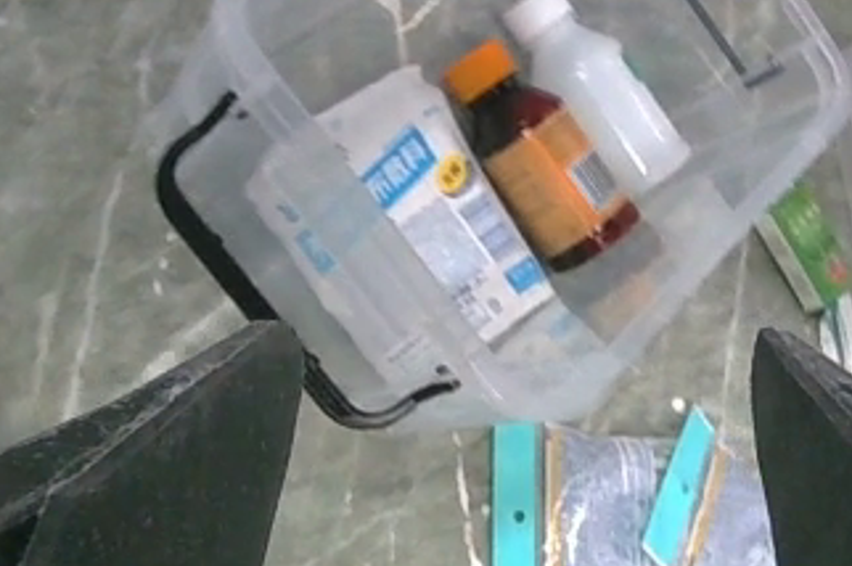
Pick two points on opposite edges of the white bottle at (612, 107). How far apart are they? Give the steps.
Physical size ≈ 10.1 cm
Edges: (521, 0), (670, 175)
Size in pixels = sqrt((670 - 521)^2 + (175 - 0)^2) = 230 px
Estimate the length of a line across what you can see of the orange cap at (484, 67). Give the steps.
Physical size ≈ 2.9 cm
Edges: (451, 89), (508, 52)
Size in pixels = sqrt((508 - 451)^2 + (89 - 52)^2) = 68 px
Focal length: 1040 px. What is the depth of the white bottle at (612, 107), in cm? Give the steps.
Depth = focal length * physical size / size in pixels = 1040 * 10.1 / 230 = 45.7 cm
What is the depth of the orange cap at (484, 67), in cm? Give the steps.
Depth = focal length * physical size / size in pixels = 1040 * 2.9 / 68 = 44.4 cm
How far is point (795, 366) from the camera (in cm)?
12.3
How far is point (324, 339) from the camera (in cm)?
39.2
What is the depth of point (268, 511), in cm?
13.3
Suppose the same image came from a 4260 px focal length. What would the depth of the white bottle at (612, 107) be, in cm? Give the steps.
Depth = focal length * physical size / size in pixels = 4260 * 10.1 / 230 = 187.1 cm
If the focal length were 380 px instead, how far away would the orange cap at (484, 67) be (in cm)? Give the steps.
Depth = focal length * physical size / size in pixels = 380 * 2.9 / 68 = 16.2 cm
